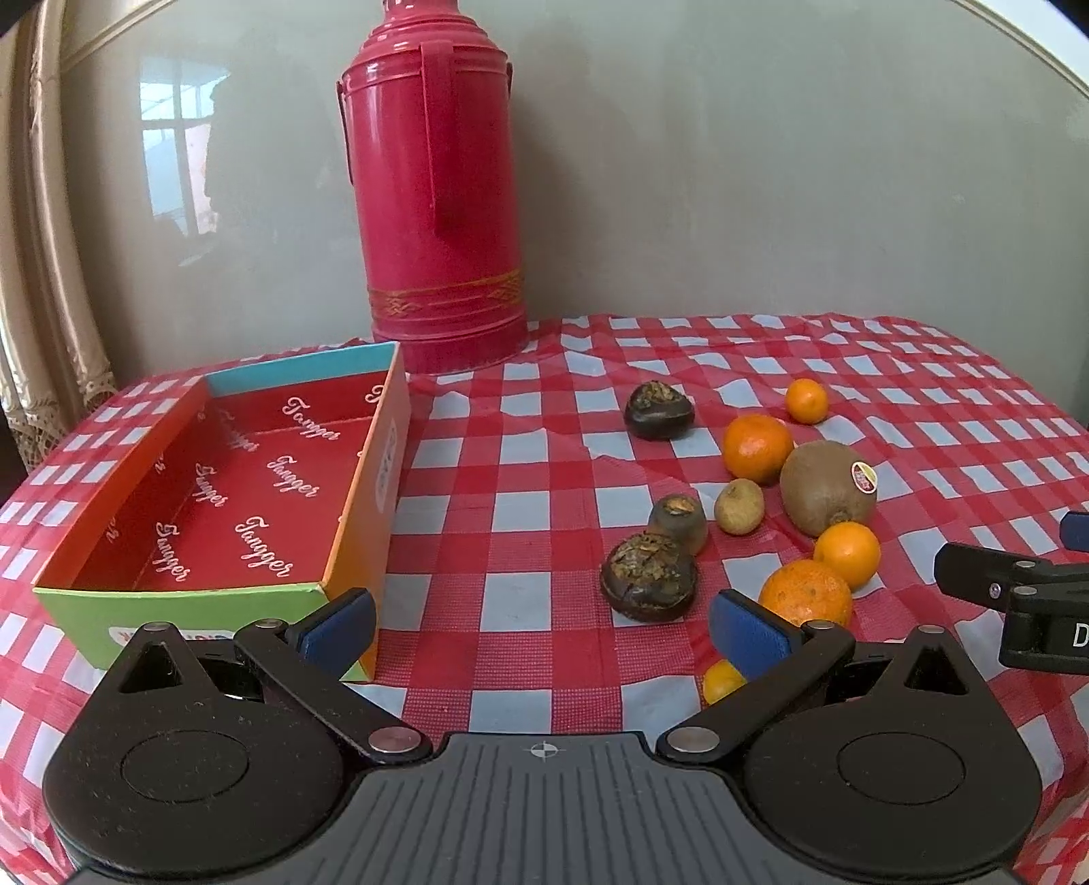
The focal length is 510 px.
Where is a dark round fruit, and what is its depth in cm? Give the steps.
Pixel: (648, 576)
Opposite edges: (601, 568), (696, 586)
Span in the image = √((696 - 601)² + (586 - 568)²) = 97 px
Real span ≈ 3.9 cm
Distance = focal length · real span / span in the image = 510 · 3.9 / 97 = 20.5 cm
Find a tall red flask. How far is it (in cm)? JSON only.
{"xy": [425, 93], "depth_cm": 26.8}
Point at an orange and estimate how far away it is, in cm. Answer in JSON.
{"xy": [803, 591], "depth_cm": 16.5}
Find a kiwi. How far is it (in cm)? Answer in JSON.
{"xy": [825, 483], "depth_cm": 21.4}
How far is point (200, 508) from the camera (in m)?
0.273
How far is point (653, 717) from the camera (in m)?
0.162
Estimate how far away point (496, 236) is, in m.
0.390
